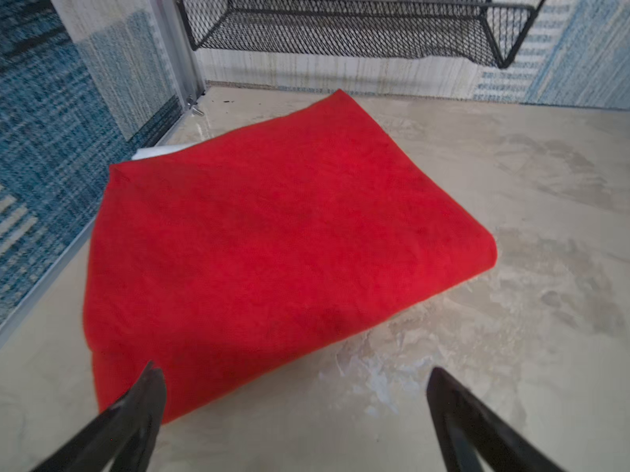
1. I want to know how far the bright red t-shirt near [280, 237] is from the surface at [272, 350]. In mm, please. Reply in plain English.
The distance is about 63 mm.
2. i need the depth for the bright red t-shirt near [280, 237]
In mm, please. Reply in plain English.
Around 170 mm.
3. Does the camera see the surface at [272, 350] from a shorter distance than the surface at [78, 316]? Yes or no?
yes
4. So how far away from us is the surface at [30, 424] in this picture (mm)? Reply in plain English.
Close to 147 mm.
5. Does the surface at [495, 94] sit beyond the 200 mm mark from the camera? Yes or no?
yes
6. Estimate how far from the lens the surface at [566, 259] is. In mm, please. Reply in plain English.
I'd say 226 mm.
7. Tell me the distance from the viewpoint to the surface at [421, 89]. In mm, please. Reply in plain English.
398 mm from the camera.
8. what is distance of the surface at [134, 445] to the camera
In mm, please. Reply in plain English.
Approximately 75 mm.
